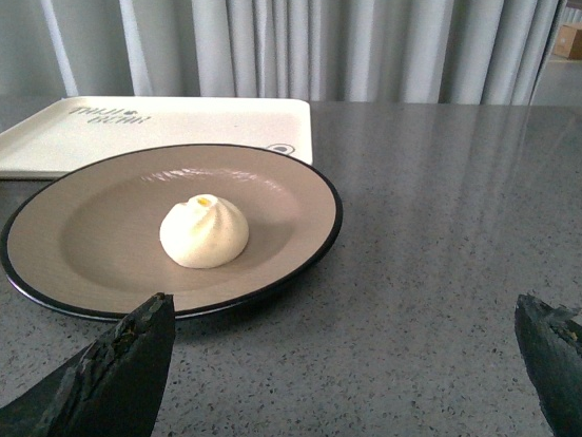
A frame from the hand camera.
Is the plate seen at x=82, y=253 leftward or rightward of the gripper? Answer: left
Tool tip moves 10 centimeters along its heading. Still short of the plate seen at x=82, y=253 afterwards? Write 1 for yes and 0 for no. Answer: 1
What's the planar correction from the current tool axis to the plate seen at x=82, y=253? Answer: 15.6 centimeters left, 9.6 centimeters down
